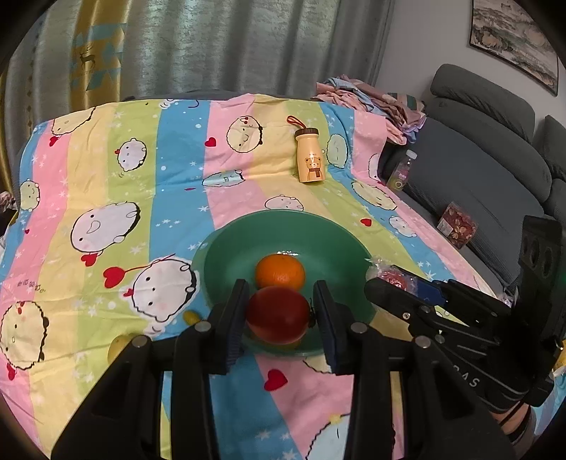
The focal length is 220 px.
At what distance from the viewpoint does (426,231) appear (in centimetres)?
52.6

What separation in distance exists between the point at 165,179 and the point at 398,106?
2.562 feet

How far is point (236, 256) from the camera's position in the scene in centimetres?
29.6

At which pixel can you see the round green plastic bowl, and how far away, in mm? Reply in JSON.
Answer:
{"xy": [226, 262], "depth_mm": 277}

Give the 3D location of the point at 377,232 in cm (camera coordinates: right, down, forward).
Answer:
(20.5, 0.3, 44.4)

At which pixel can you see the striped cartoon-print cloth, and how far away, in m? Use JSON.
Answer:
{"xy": [177, 170], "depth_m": 0.453}

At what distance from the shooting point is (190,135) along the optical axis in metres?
0.430

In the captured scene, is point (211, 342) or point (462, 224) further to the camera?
point (462, 224)

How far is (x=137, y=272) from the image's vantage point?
0.266m

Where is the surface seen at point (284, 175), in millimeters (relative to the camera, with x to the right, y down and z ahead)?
(2, -149, 568)

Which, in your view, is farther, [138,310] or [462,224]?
[462,224]

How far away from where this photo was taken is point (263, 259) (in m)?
0.275

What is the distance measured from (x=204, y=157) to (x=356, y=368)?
1.650 ft

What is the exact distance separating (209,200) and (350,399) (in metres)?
0.419

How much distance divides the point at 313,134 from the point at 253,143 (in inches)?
6.04

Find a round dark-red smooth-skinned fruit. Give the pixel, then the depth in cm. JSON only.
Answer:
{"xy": [277, 314], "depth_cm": 10.0}

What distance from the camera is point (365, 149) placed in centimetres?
66.6

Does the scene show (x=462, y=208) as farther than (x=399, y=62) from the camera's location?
No

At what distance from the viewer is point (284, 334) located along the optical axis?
0.099 m

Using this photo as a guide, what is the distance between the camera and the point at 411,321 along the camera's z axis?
0.108m
